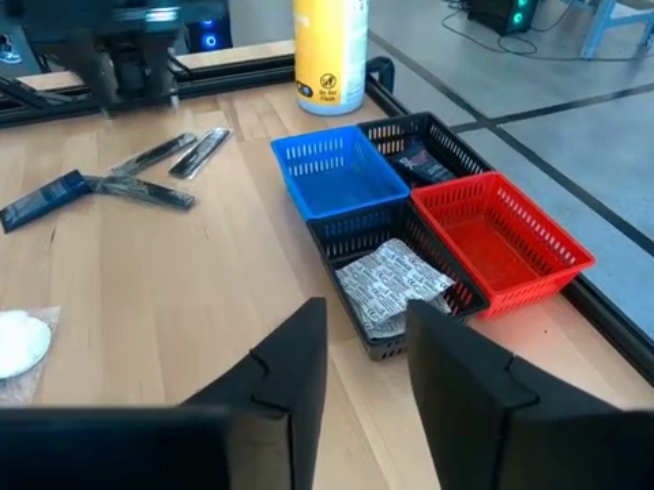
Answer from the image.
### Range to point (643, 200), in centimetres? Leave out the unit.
186

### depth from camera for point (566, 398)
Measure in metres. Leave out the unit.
0.06

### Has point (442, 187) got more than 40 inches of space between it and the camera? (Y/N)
N

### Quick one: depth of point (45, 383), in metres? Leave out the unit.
0.37

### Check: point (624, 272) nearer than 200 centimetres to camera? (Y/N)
Y

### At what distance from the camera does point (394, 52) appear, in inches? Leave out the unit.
120

